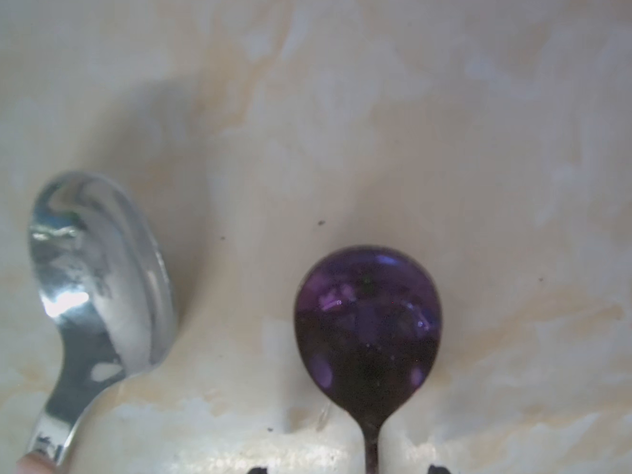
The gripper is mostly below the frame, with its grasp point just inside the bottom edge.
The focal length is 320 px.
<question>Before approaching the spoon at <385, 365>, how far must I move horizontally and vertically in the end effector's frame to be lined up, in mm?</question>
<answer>right 3mm, up 29mm</answer>
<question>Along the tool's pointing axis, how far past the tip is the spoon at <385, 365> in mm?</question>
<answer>7mm</answer>
